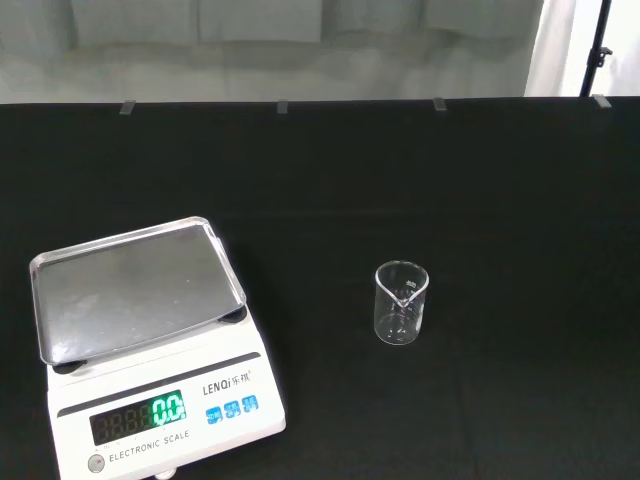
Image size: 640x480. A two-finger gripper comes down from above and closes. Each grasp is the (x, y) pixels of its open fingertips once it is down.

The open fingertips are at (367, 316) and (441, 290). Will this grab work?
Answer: Yes

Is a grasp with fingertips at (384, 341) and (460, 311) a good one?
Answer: No

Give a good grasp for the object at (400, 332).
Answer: [[363, 292], [435, 302]]

